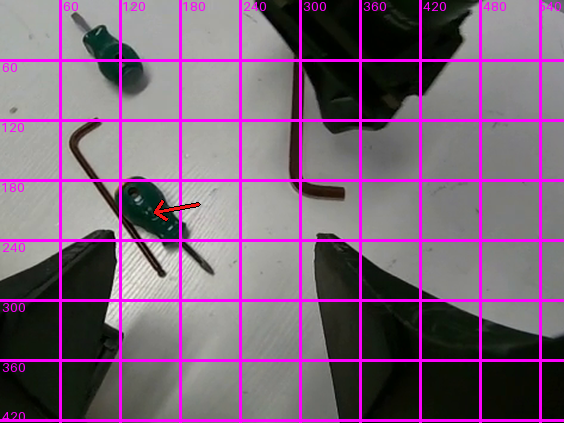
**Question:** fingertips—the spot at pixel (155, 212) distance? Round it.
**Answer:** 21 centimetres

